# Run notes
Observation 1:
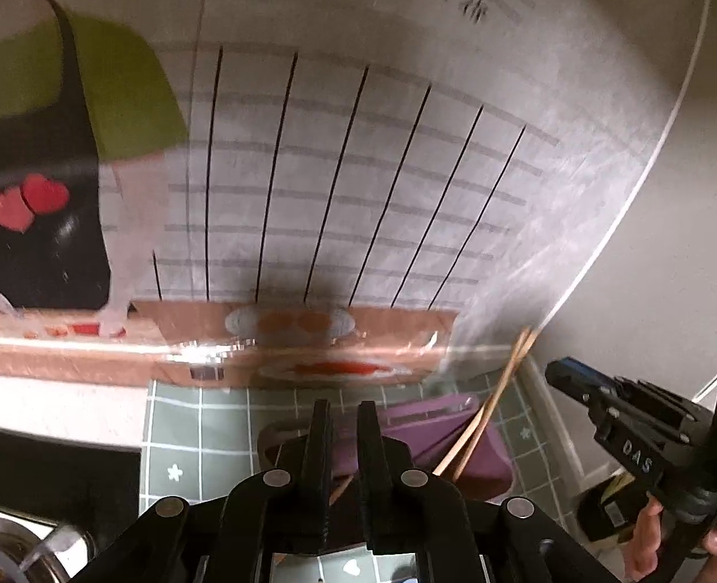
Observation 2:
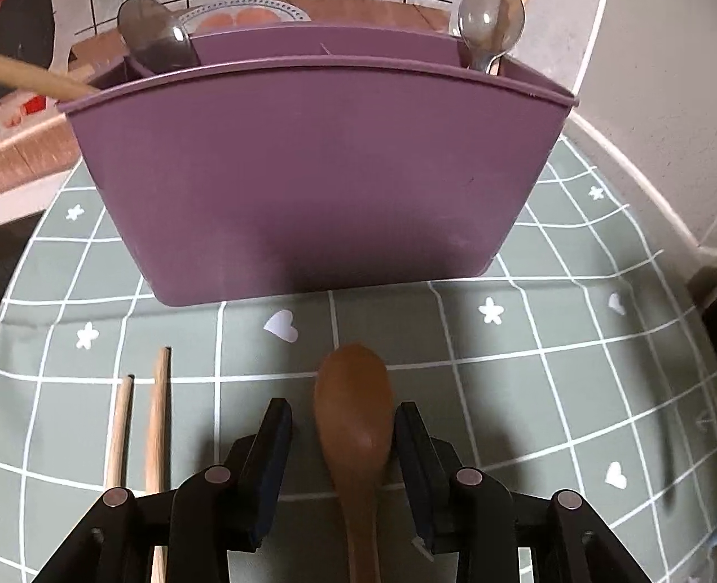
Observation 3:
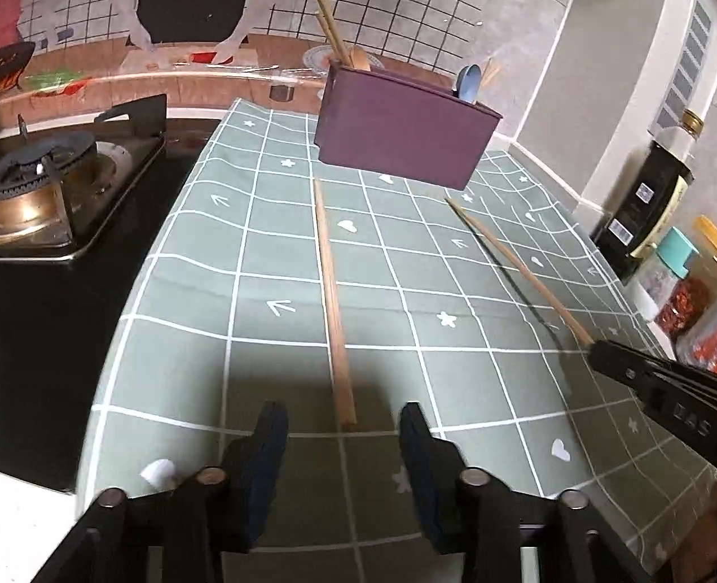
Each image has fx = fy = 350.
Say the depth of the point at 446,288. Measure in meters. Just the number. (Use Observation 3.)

0.238

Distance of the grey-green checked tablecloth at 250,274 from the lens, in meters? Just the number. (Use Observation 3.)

0.194

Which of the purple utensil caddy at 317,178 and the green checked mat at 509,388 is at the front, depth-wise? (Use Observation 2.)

purple utensil caddy

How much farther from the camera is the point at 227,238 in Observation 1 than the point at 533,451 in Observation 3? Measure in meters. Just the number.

0.075

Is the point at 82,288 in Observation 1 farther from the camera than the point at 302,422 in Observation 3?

Yes.

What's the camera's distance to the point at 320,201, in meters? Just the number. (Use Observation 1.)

0.229

